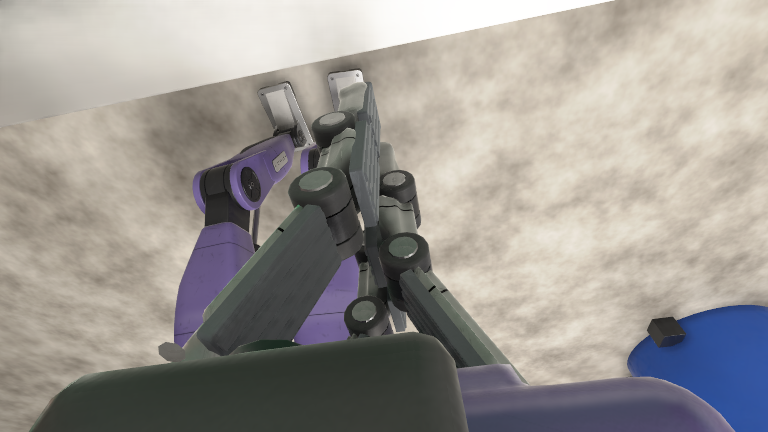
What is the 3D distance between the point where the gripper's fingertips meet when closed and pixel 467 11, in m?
0.084

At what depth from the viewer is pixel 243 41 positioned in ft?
0.535

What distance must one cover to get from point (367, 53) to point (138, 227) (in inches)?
41.86

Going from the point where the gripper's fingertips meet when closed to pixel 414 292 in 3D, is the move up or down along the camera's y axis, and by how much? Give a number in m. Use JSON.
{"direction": "down", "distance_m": 0.035}

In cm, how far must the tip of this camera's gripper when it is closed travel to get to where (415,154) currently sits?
104.3

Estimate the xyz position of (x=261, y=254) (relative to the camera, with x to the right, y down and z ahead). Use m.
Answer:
(-0.025, 0.008, 0.073)

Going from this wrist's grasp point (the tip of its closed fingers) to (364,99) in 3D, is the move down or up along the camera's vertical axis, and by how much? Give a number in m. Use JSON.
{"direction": "up", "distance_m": 0.026}

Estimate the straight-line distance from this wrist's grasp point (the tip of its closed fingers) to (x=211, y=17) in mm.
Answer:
102

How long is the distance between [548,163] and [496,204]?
0.222 metres

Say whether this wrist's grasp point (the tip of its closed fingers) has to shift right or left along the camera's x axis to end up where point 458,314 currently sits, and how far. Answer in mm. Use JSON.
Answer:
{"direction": "right", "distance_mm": 20}

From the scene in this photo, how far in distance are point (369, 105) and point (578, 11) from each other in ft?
3.487

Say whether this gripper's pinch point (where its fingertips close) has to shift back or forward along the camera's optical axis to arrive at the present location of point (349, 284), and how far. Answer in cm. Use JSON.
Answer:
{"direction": "forward", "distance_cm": 35.7}

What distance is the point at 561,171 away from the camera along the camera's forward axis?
122.9cm

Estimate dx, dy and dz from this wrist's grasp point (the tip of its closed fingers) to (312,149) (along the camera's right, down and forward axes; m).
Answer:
(-0.125, -0.103, 0.484)

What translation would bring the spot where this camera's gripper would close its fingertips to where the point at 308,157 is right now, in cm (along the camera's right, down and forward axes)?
(-12.8, -8.6, 46.7)

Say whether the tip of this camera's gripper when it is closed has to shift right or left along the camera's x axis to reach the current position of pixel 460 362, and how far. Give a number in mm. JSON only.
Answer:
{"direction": "right", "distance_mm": 19}

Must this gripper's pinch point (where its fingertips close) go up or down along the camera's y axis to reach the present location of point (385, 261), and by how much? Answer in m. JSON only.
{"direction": "down", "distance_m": 0.028}

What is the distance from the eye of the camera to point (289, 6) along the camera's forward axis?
15.5cm

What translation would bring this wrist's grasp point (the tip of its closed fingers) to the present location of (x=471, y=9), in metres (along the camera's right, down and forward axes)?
(0.041, -0.075, 0.004)

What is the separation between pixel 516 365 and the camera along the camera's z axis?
2.041 m
